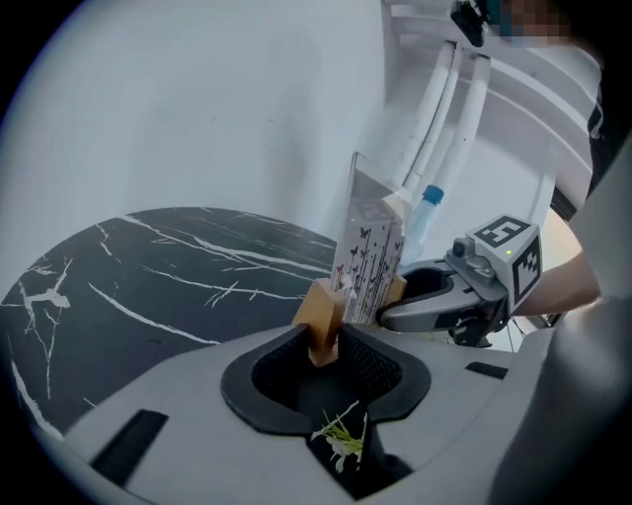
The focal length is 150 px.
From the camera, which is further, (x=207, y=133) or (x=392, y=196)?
(x=207, y=133)

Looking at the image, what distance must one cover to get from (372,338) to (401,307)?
6.4 cm

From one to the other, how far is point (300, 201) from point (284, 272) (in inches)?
17.35

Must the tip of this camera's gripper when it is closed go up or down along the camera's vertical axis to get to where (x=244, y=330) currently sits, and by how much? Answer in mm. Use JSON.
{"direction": "down", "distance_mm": 29}

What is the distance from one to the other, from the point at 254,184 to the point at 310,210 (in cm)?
31.9

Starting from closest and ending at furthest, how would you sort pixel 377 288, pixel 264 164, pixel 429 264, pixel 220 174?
pixel 377 288
pixel 429 264
pixel 220 174
pixel 264 164

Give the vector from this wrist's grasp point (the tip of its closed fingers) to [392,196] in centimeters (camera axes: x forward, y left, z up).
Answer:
(0.3, -5.4, 10.0)

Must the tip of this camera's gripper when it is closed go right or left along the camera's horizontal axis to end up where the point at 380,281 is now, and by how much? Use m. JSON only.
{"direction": "right", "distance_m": 0.048}

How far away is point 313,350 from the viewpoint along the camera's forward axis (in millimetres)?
104

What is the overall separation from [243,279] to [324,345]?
0.495ft

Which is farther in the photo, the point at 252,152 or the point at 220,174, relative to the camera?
the point at 252,152

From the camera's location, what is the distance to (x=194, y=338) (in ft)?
0.339

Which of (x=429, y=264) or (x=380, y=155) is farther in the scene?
(x=380, y=155)

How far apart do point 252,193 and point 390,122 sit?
890 mm

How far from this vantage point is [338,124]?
514 mm

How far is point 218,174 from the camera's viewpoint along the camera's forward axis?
32.1 centimetres

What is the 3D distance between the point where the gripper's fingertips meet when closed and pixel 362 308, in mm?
35

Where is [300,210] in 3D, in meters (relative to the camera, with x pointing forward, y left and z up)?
(0.645, 0.077, 0.185)

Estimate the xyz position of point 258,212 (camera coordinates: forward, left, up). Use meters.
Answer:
(0.484, 0.205, 0.136)

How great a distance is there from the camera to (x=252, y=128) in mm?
314

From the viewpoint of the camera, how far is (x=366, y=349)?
0.074 metres

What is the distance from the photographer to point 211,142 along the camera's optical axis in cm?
26.3

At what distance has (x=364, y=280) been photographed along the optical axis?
0.117 metres

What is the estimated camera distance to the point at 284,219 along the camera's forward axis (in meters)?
0.601

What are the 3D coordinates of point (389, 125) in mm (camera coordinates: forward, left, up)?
(670, -419, 744)

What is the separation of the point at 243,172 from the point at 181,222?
0.222 metres

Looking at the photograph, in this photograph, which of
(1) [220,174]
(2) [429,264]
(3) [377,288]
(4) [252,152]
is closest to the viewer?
(3) [377,288]
